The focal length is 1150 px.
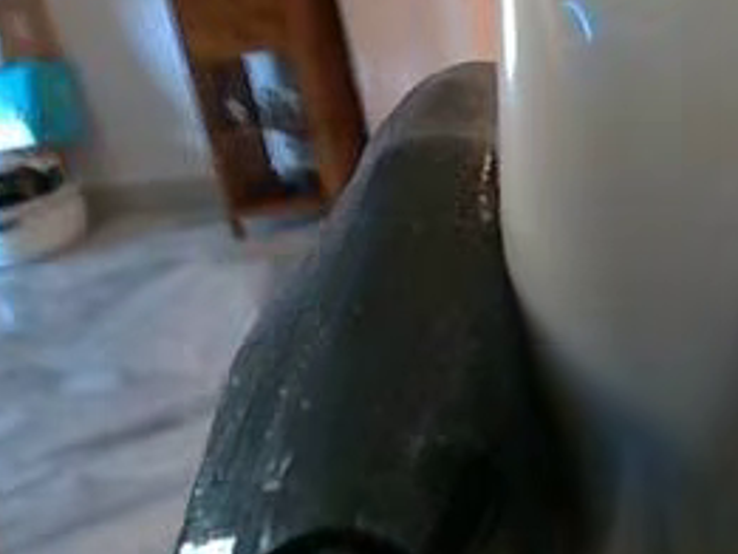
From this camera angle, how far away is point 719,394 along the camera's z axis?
6.0cm

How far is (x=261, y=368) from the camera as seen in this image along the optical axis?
0.061m

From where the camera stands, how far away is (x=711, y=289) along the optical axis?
56 millimetres

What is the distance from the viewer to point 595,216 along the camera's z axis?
5.6 centimetres

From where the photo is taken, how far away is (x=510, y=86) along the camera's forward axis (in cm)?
5.7

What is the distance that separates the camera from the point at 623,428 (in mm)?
63
